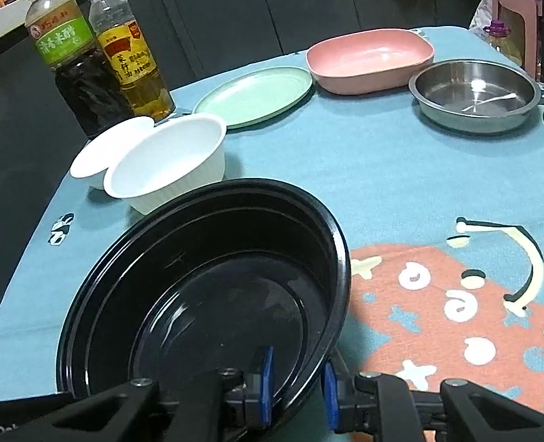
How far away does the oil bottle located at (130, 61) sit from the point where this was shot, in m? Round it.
0.45 m
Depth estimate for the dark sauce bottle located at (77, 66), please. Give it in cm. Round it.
45 cm
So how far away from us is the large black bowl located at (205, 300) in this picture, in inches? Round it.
8 in
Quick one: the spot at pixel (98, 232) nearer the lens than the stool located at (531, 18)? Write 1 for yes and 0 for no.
1
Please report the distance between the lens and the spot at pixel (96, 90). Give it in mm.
477 mm
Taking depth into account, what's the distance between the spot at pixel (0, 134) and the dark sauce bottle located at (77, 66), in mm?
192 mm
